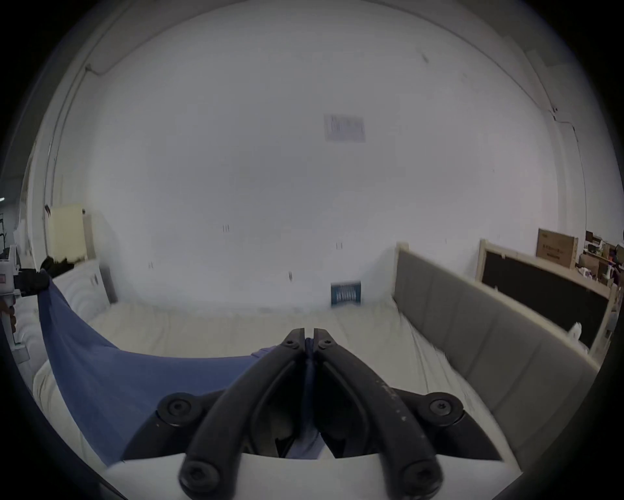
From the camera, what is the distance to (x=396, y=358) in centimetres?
53.5

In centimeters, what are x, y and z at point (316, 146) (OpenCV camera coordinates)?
(2.0, -54.2, 86.4)

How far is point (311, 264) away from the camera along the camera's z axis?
3.255 feet

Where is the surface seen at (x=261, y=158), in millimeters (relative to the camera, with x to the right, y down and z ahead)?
(-264, -478, 857)

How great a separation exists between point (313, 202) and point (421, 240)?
2.259 feet

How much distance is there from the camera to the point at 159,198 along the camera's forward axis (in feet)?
2.77

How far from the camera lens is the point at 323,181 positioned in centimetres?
90.5

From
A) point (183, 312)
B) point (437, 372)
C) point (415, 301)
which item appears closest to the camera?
point (437, 372)

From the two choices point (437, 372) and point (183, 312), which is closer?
point (437, 372)

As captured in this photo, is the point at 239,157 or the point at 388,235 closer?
the point at 239,157

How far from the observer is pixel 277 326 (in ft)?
2.74

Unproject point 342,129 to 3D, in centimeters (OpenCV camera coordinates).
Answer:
(16.1, -65.0, 84.8)

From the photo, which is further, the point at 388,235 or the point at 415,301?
the point at 388,235

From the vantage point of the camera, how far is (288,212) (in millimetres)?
929

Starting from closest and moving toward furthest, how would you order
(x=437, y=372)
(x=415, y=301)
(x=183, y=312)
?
1. (x=437, y=372)
2. (x=415, y=301)
3. (x=183, y=312)

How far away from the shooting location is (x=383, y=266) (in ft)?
3.35

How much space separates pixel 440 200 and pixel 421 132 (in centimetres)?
44.3

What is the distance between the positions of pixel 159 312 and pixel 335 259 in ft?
3.76

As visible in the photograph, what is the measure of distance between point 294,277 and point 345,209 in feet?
1.50

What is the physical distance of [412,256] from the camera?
780 millimetres

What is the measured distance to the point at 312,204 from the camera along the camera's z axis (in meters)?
0.93

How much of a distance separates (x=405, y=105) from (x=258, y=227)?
1.17 metres

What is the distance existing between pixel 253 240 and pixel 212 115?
781mm
